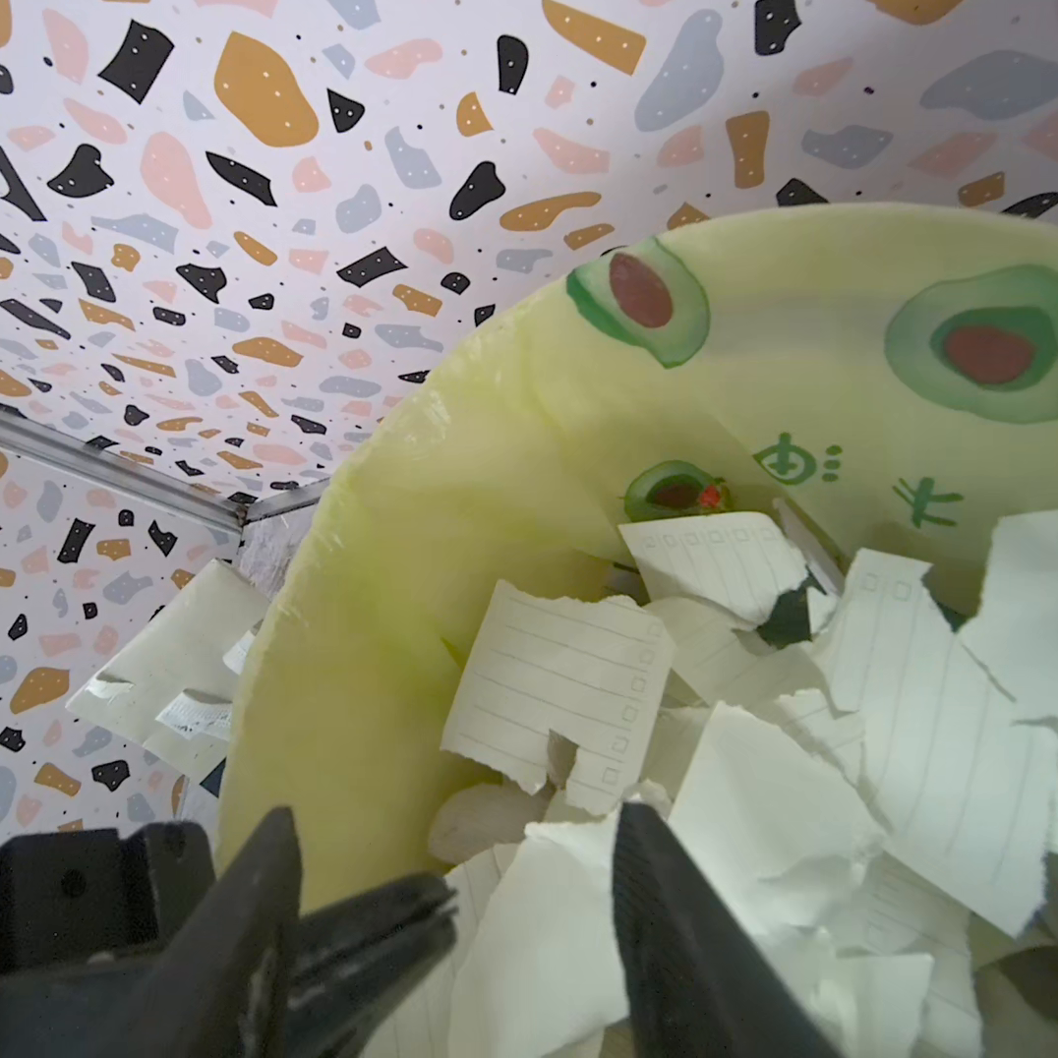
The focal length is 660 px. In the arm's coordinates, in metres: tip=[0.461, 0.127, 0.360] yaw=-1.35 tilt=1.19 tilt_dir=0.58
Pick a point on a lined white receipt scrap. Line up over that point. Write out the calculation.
Lined white receipt scrap: at (568, 667)
Spot straight below the gripper: (767, 887)
Gap right in the picture ≈ -0.055 m
Gap up in the picture ≈ 0.065 m
Picture right, in the arm's axes = (cos(yaw), sin(yaw)) = (cos(-1.35), sin(-1.35)) = (0.219, -0.976)
Picture up, in the arm's axes = (-sin(yaw), cos(yaw)) = (0.976, 0.219)
Move = gap right × picture right + gap up × picture up = -0.055 × (0.219, -0.976) + 0.065 × (0.976, 0.219) = (0.051, 0.068) m
Target = tip + move = (0.461, 0.127) + (0.051, 0.068) = (0.512, 0.195) m
Length of the move = √(0.051² + 0.068²) = 0.085 m
Lined up before moving (within 0.02 m)? 0.085 ≥ 0.02, so no
